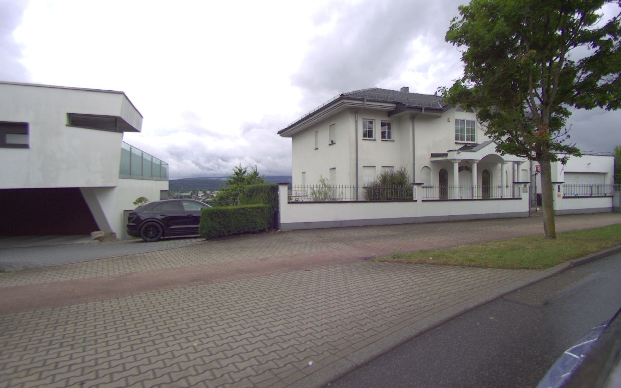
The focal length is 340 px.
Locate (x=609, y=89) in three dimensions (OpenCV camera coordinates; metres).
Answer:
(8.55, -2.86, 9.63)

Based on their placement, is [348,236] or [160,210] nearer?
[348,236]

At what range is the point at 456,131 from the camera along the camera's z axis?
22.3 metres

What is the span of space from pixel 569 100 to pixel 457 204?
279 inches

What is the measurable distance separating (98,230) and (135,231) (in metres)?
7.72

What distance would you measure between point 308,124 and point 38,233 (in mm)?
17782

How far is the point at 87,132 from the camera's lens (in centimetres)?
1508

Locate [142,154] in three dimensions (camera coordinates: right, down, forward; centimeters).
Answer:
(-1045, -237, 2070)

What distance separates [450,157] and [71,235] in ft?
70.7

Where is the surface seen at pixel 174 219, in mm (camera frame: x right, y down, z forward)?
(-5245, 955, 12923)

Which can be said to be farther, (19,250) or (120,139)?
(120,139)

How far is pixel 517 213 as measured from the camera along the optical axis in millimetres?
17185

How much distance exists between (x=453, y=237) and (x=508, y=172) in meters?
16.0

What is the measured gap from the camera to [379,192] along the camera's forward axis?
19.3m

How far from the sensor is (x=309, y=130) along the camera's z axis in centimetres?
2670

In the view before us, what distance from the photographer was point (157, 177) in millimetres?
23007

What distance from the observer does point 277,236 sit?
12.1 meters

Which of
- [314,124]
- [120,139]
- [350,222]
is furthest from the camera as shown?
[314,124]

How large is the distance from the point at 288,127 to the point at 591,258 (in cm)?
2375

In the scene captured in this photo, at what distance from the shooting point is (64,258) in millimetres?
8435

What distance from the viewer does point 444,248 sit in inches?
382

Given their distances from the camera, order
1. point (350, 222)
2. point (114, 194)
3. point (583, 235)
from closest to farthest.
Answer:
point (583, 235) → point (350, 222) → point (114, 194)

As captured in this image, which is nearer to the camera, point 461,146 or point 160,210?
point 160,210
